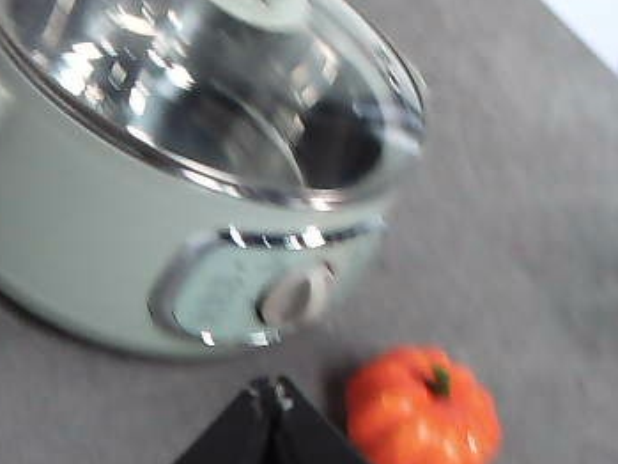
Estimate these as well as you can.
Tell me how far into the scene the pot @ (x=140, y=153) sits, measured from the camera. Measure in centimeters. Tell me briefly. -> I'd say 31.2 cm.
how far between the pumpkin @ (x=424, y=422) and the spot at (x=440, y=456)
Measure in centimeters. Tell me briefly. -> It comes to 1.8 cm.
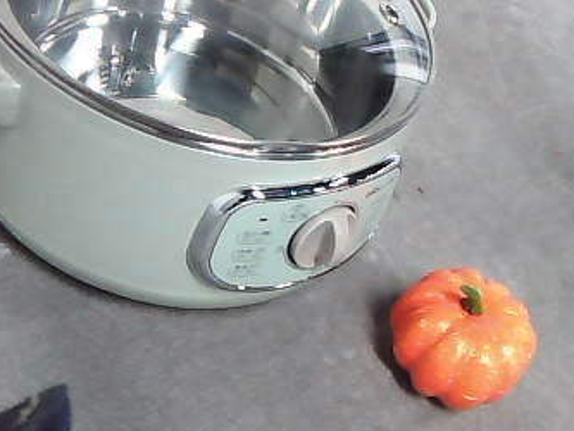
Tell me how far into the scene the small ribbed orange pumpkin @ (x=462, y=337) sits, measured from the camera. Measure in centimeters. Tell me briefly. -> I'd say 42.3 cm.
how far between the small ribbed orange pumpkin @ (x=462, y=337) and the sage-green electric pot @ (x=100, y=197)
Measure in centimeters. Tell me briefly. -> It comes to 20.5 cm.
